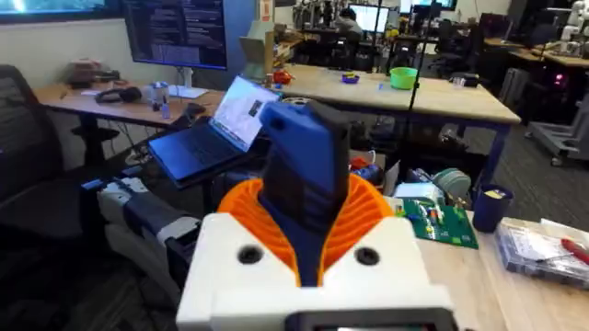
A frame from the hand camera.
farther of the spot at pixel (553, 69) and the spot at pixel (78, 60): spot at pixel (553, 69)
farther of the spot at pixel (126, 265) and the spot at pixel (443, 217): spot at pixel (126, 265)
farther of the spot at pixel (340, 14) and the spot at pixel (151, 100): spot at pixel (340, 14)
